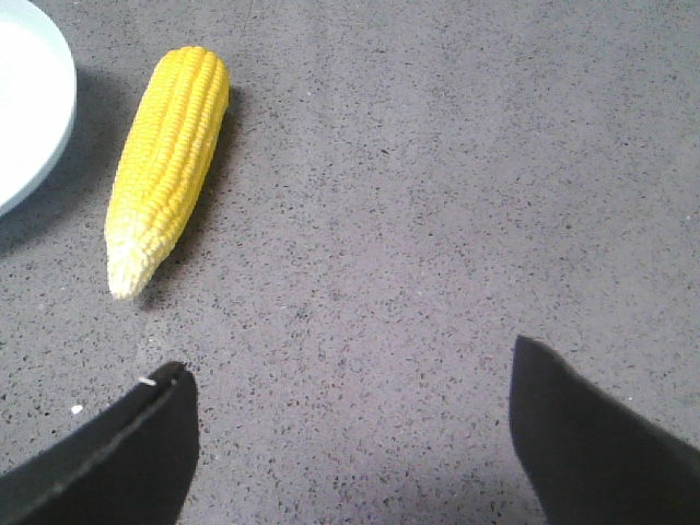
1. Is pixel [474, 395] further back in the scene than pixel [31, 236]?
no
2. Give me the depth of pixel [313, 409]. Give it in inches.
10.4
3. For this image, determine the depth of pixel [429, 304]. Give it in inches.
11.7
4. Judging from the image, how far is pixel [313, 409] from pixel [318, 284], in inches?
2.8
